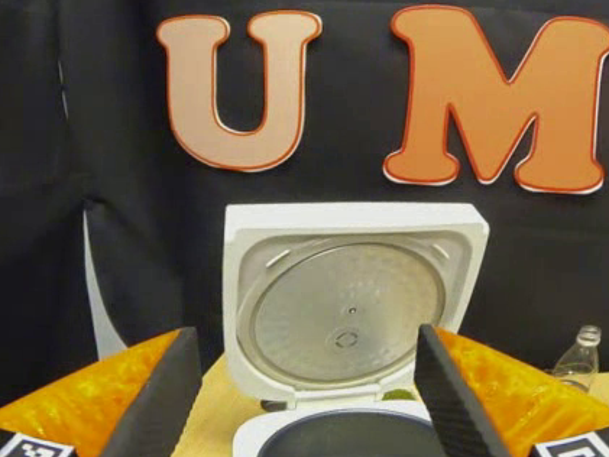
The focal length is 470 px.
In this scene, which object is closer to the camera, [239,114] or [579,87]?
[579,87]

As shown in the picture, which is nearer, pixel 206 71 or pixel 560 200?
pixel 560 200

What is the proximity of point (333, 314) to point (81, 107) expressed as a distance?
29.45 inches

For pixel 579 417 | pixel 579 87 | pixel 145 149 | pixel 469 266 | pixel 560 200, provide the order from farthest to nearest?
pixel 145 149 → pixel 560 200 → pixel 579 87 → pixel 469 266 → pixel 579 417

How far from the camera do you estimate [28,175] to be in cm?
75.4

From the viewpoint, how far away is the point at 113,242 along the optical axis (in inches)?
37.66

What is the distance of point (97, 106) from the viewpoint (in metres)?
0.849

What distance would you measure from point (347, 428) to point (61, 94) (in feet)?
2.851

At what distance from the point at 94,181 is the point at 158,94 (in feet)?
0.842

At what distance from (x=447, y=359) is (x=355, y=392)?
366mm

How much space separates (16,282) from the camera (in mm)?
728

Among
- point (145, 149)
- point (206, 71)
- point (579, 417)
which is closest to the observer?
point (579, 417)

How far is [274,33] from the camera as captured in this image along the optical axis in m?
0.706

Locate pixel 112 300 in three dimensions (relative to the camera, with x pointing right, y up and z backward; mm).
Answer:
(-438, -203, -999)

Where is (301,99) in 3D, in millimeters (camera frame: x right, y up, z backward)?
(-5, 240, -730)

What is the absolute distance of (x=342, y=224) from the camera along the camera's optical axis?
0.359 metres

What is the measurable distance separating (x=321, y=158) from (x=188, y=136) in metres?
0.260

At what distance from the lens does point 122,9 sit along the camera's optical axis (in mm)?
787

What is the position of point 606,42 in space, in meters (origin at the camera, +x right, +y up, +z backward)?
(0.483, 0.304, -0.558)

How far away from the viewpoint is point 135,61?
0.824m

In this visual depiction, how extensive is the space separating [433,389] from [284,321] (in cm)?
27.9

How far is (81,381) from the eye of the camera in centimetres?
11.7

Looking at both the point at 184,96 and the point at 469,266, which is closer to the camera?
the point at 469,266
